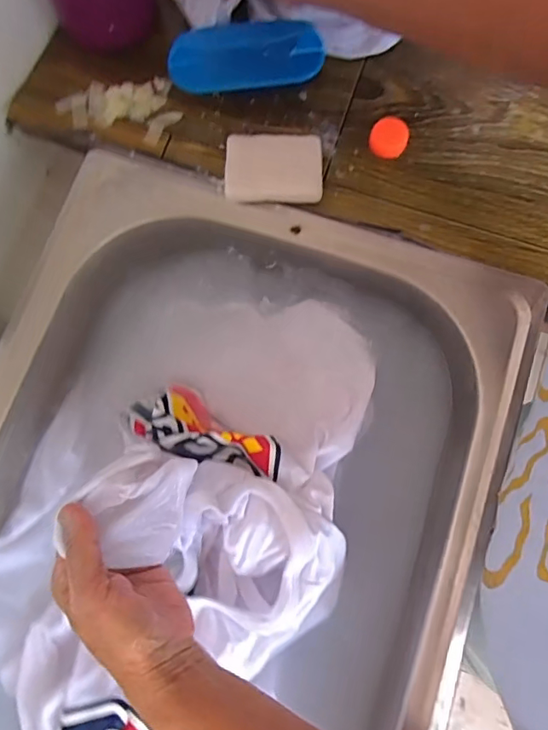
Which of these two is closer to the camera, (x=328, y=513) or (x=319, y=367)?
(x=328, y=513)

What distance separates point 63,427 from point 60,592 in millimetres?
167

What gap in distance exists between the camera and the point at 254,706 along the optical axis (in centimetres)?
30.0

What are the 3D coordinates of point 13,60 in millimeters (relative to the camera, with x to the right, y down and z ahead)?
(-225, -263, 433)

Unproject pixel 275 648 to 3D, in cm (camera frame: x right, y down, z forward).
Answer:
(0.1, 22.0, 39.5)

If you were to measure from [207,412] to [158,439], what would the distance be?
0.186ft

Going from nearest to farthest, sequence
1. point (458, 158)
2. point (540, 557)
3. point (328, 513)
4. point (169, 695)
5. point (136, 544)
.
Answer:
point (540, 557)
point (169, 695)
point (136, 544)
point (328, 513)
point (458, 158)

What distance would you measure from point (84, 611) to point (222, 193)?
12.57 inches

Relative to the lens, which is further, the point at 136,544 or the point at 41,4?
the point at 41,4

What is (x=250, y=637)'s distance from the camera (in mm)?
387

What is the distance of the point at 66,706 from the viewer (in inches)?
14.37

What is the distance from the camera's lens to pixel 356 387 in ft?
1.423

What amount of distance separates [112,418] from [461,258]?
331 millimetres

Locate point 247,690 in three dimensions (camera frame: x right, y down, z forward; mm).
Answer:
(-16, 197, 308)

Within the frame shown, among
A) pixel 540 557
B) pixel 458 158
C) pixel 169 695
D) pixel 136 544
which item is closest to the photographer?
pixel 540 557

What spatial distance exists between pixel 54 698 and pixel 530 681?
0.328 meters

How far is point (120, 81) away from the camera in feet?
1.494

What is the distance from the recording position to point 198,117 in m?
0.437

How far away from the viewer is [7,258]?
522mm

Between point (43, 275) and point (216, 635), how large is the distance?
323 mm

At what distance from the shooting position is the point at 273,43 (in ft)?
1.334

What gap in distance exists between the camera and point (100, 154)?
429mm

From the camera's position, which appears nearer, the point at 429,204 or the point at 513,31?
the point at 513,31
